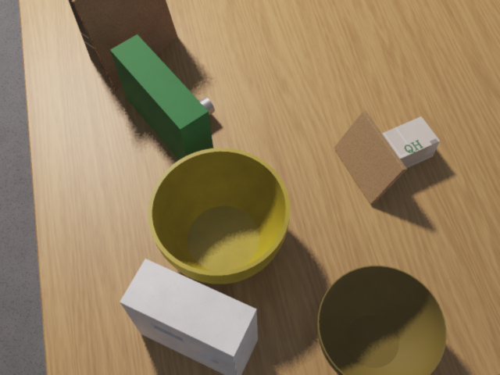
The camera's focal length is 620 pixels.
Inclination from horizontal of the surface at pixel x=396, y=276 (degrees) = 84°
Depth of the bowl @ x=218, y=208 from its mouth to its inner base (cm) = 8.4 cm
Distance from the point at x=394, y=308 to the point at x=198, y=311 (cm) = 24.5 cm
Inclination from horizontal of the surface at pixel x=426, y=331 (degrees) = 57°
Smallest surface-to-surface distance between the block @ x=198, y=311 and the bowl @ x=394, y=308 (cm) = 6.5 cm
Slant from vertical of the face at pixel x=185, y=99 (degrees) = 90°
